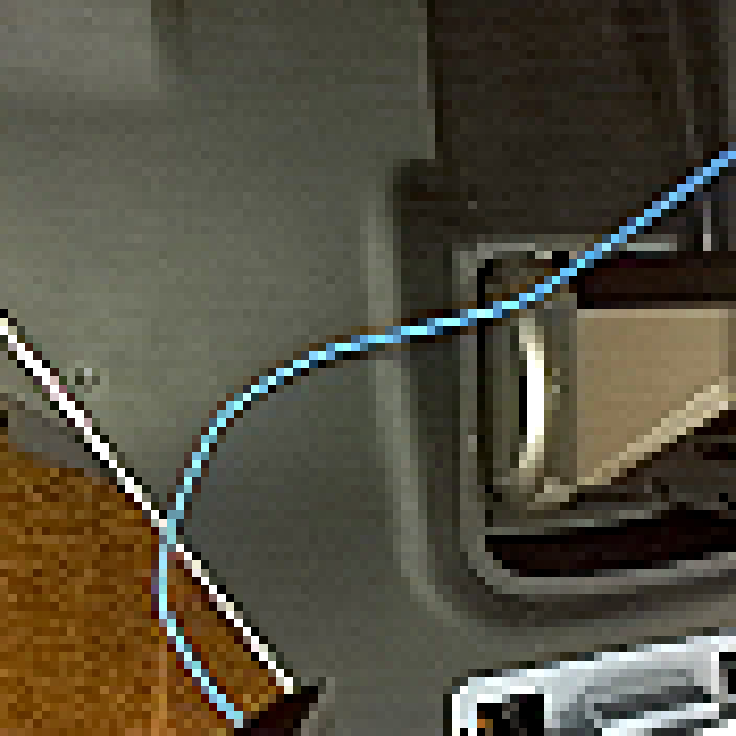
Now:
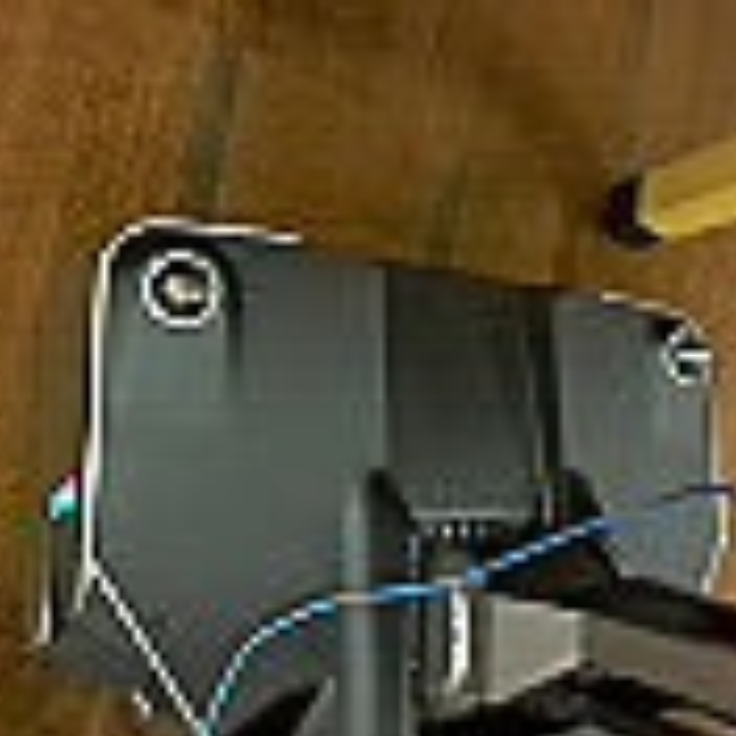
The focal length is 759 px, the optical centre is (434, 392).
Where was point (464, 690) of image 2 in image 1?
[546, 472]
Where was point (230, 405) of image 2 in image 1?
[166, 64]
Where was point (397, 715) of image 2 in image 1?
[456, 514]
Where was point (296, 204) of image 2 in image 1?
out of view
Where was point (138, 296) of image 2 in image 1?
out of view
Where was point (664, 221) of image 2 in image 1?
out of view
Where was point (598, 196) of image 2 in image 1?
out of view
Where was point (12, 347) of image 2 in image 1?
hidden
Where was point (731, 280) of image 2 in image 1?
out of view
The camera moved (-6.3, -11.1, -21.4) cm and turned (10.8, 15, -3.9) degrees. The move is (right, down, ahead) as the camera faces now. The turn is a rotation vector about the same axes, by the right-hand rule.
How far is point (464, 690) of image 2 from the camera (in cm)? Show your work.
Match in image 1: (546, 472)
Lens distortion: small
With the camera's turn undone = (546, 472) rotated by (-10.8, -15, 3.9) degrees = (335, 622)
Disparity in x = 335 - 464 = -129 px
Pixels from centre = 335 - 434 = -99 px
Depth = (focal length * move right - pixels from centre * move ahead) / disparity = (759 * (-6.3) - (-99) * (-21.4)) / (-129) = (-4781.7 - 2118.6) / (-129) = -6900.3 / (-129) = 53.5 cm
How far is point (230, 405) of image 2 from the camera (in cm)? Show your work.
Match in image 1: (166, 64)
Lens distortion: small
With the camera's turn undone = (166, 64) rotated by (-10.8, -15, 3.9) degrees = (-37, 167)
Disparity in x = -37 - 230 = -267 px
Pixels from centre = -37 - 434 = -471 px
Depth = (focal length * move right - pixels from centre * move ahead) / disparity = (759 * (-6.3) - (-471) * (-21.4)) / (-267) = (-4781.7 - 10079.4) / (-267) = -14861.1 / (-267) = 55.7 cm
